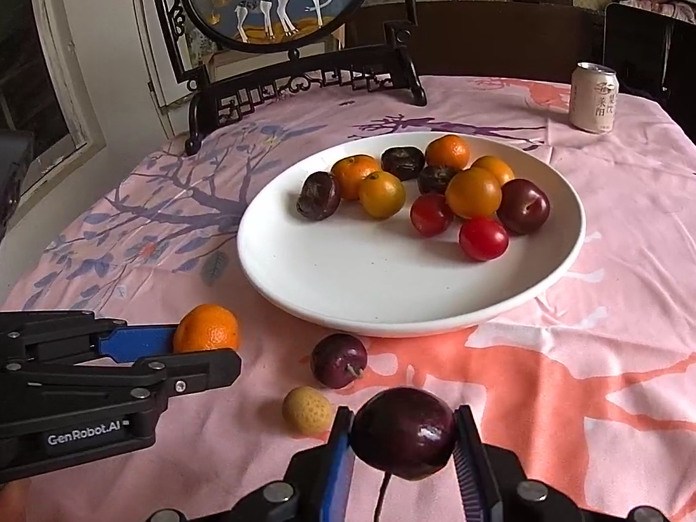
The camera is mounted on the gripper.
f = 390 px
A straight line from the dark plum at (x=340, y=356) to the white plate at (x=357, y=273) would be 0.081 m long.
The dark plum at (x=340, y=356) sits 0.198 m from the camera.
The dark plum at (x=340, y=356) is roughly 0.030 m across.
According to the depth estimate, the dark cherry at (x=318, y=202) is 0.295 m from the camera.
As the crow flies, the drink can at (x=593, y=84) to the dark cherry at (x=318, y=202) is 0.377 m.
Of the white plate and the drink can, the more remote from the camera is the drink can.
